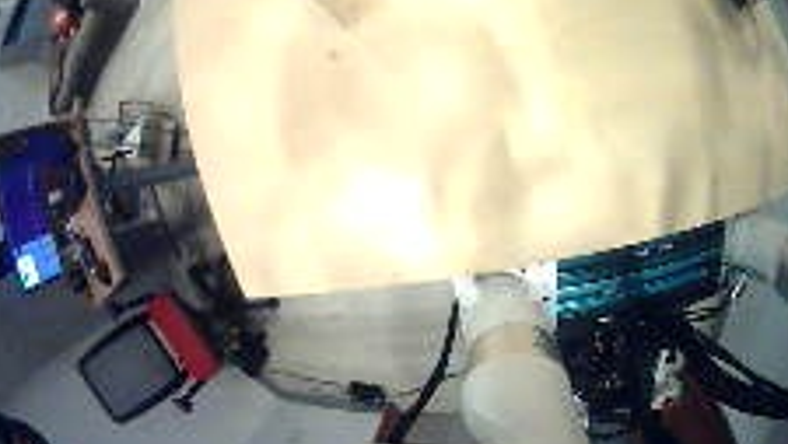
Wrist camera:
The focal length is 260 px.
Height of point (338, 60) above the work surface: 0.0 centimeters
